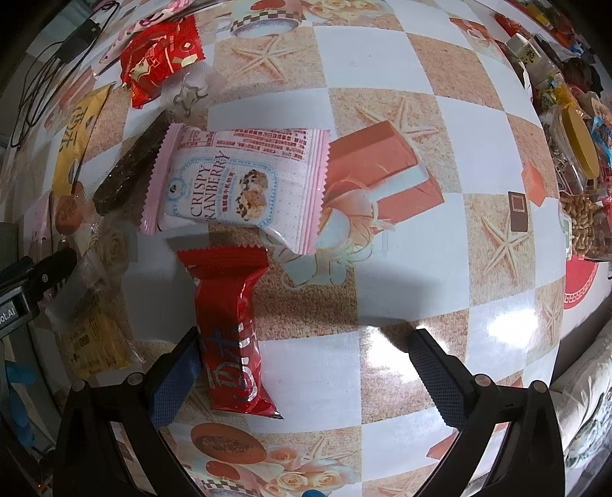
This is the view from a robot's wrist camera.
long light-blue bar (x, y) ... Not in the image.
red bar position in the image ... (229, 337)
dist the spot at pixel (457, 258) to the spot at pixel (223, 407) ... 15.2 cm.
